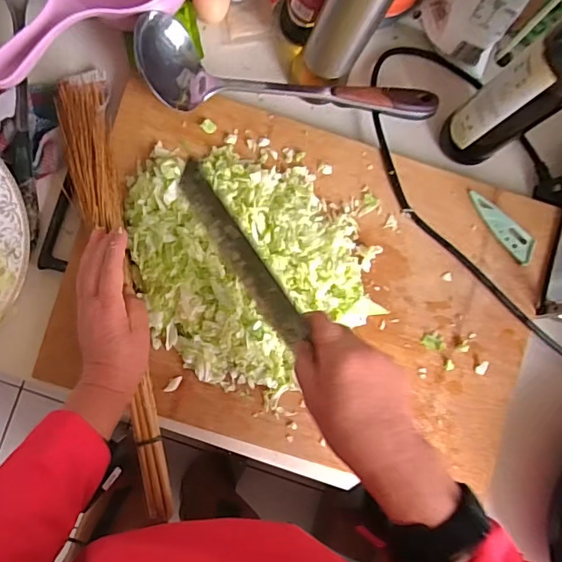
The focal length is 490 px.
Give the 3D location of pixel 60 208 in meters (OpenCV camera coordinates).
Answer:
(-0.236, -0.075, 0.497)

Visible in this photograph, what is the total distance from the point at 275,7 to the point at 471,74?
0.233 metres

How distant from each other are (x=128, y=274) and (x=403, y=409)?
0.941 feet

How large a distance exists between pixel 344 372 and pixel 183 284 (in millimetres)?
187

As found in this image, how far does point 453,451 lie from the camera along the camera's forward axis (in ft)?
1.752

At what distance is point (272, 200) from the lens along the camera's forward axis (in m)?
0.523

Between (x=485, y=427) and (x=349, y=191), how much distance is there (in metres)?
0.285

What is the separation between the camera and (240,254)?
0.413 meters

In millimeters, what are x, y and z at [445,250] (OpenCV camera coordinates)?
(164, -25, 575)

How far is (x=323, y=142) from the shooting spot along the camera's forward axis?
57.4 cm

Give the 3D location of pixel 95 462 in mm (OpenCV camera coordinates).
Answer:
(-152, 148, 360)

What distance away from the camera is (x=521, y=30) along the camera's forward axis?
0.652 meters

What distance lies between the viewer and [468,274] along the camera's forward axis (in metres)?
0.579

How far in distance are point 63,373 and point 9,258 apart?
0.426 feet

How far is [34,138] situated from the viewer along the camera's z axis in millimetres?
514

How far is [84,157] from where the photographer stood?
18.63 inches

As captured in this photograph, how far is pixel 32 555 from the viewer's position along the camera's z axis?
0.286m

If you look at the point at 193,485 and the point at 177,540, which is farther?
the point at 193,485

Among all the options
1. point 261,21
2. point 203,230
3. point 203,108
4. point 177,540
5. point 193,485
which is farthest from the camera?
point 193,485

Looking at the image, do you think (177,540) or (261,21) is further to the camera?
(261,21)

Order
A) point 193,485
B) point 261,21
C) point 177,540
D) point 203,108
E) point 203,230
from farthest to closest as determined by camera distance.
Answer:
point 193,485 → point 261,21 → point 203,108 → point 203,230 → point 177,540

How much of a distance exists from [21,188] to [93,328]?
0.598 ft

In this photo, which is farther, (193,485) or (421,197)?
(193,485)
